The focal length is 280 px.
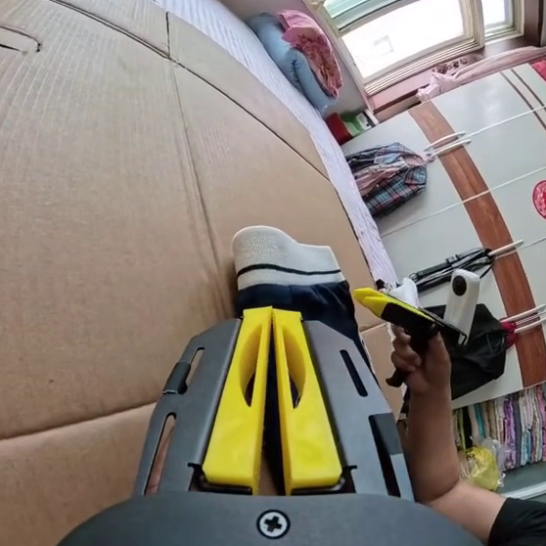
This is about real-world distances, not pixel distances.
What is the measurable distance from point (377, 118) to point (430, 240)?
5.512 ft

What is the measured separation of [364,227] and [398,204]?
1.432 meters

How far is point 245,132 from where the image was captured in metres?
0.651

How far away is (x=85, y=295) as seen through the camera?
199 millimetres

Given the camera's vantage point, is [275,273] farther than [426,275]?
No

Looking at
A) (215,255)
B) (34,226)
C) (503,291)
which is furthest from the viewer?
(503,291)

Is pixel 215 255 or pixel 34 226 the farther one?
pixel 215 255

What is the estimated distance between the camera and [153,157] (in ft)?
1.120

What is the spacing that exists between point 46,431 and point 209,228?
0.307m

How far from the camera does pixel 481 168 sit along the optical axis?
2.250 meters

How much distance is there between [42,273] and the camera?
0.173m

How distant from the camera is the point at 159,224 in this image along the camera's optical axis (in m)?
0.302

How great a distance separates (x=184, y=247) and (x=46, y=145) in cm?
19.8

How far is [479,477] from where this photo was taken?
1.585m

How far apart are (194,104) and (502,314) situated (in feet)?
9.313

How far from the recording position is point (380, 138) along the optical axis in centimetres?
286.5

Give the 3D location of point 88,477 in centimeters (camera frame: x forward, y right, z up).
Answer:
(13.2, -13.2, -14.1)

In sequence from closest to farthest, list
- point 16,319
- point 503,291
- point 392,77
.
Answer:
1. point 16,319
2. point 503,291
3. point 392,77

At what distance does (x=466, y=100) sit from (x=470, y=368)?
9.154ft

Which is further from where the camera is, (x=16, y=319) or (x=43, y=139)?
(x=43, y=139)

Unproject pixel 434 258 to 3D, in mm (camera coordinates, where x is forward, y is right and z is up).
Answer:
(2499, 1613, 182)

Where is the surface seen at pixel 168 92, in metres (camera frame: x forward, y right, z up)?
(0.446, -0.191, 0.348)

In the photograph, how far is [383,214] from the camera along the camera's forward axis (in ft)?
9.084
